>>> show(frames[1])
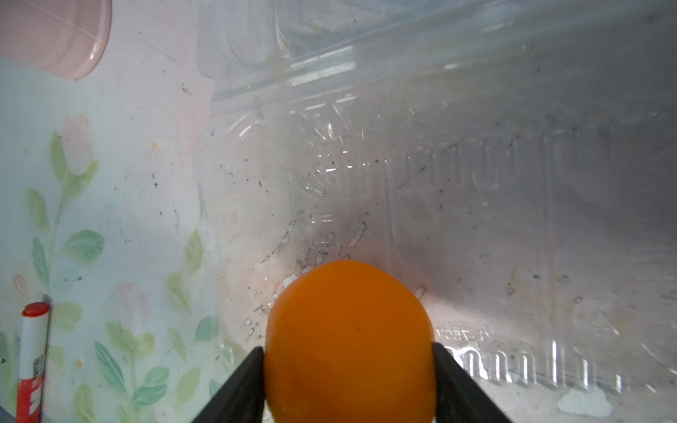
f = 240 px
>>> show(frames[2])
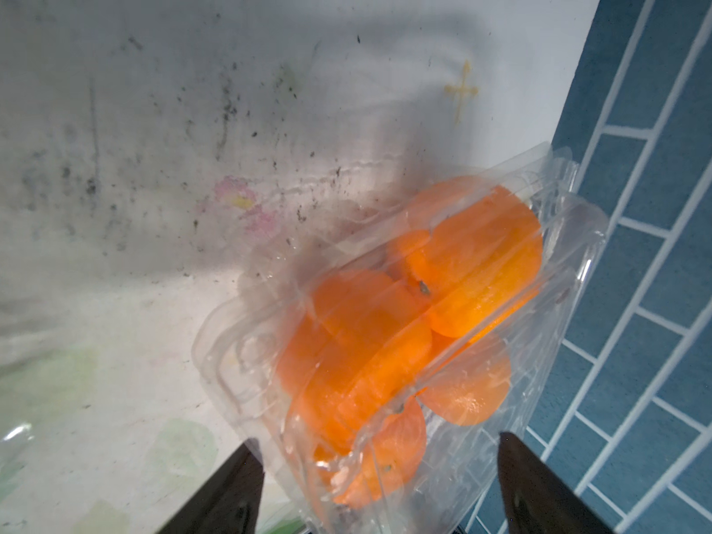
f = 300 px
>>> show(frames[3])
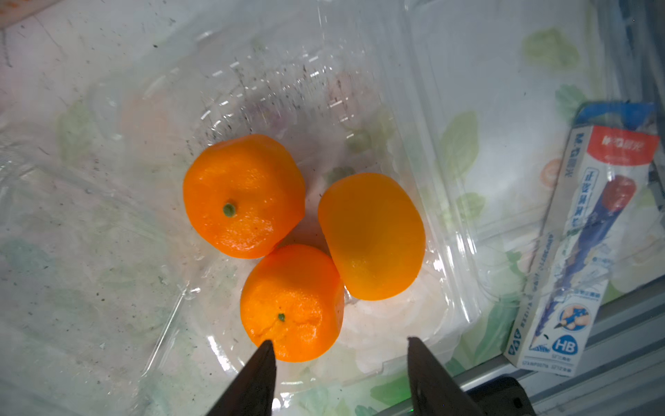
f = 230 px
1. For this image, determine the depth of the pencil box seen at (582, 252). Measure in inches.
6.9
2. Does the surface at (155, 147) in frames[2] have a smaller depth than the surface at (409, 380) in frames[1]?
no
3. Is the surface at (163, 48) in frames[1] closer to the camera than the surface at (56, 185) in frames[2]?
no
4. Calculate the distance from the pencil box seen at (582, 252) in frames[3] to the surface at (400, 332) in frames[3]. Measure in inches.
5.9
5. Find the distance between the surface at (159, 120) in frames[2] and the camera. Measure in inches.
3.8
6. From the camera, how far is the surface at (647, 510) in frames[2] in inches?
10.6
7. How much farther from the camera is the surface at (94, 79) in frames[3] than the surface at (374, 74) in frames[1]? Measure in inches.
2.2
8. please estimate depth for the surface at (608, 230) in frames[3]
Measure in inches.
6.7
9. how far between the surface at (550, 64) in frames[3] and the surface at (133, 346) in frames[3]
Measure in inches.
16.2
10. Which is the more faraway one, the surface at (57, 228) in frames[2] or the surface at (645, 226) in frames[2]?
surface at (645, 226) in frames[2]
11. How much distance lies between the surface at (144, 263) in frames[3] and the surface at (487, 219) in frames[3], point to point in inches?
11.6
